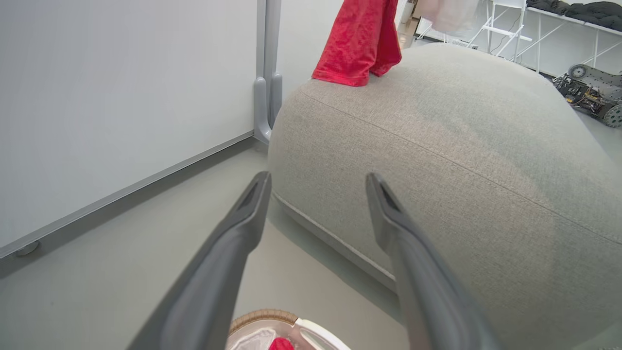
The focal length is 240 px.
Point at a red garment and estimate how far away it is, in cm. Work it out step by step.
Pixel: (359, 44)
Endpoints: (326, 43), (398, 43)
Apparent size = 398 - 326 = 72 px
Real size ≈ 11.4 cm
Distance = focal length * real size / apparent size = 240 * 11.4 / 72 = 38.0 cm
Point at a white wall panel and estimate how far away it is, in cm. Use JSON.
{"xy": [122, 97], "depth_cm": 39.8}
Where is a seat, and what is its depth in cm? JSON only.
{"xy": [461, 146], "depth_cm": 29.8}
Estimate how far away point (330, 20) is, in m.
0.764
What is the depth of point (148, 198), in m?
0.557
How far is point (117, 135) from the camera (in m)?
0.420
